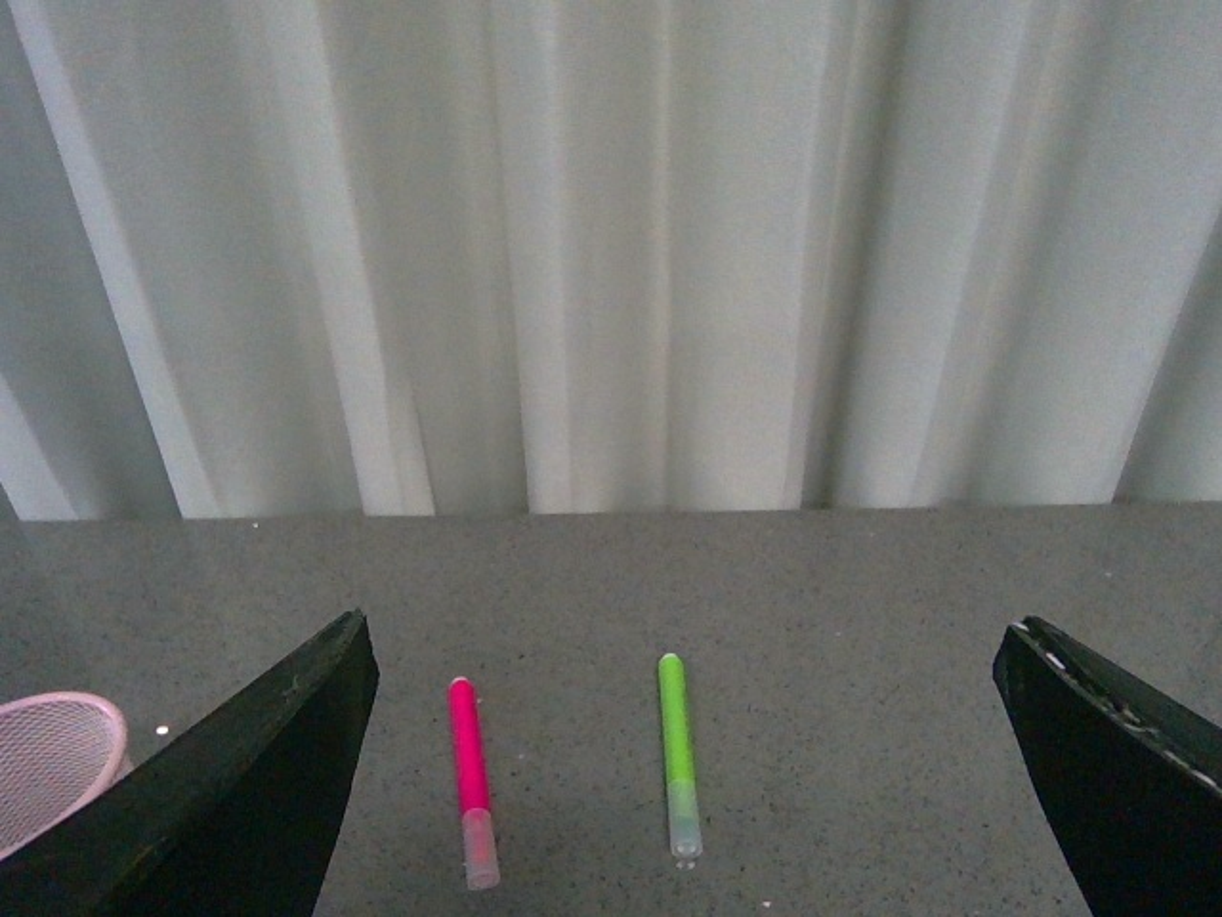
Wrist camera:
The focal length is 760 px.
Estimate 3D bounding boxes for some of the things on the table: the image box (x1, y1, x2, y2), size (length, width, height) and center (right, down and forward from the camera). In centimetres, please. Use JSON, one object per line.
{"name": "pink marker", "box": [449, 678, 500, 890], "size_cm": [12.5, 1.6, 1.6], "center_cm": [-7.6, 17.2, 41.2]}

